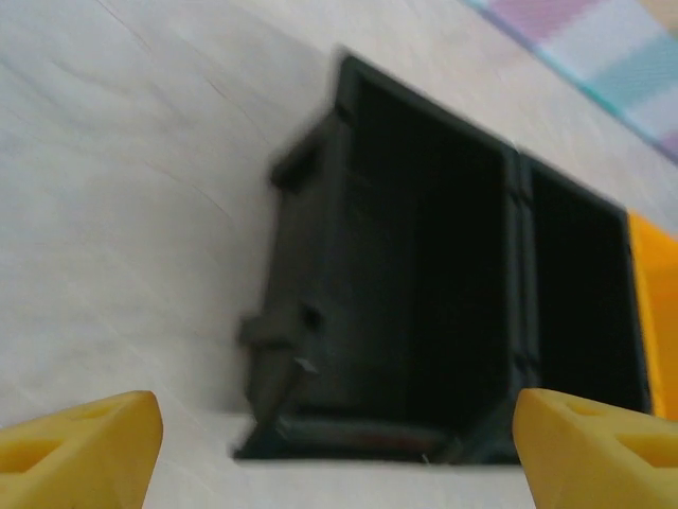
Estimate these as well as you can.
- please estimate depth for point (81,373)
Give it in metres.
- about 0.175 m
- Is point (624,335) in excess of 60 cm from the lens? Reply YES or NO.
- NO
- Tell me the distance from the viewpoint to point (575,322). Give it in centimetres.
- about 29.8 cm
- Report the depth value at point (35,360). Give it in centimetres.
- about 16.8 cm
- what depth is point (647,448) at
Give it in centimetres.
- about 7.0 cm
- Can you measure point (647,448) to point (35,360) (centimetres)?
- about 20.1 cm
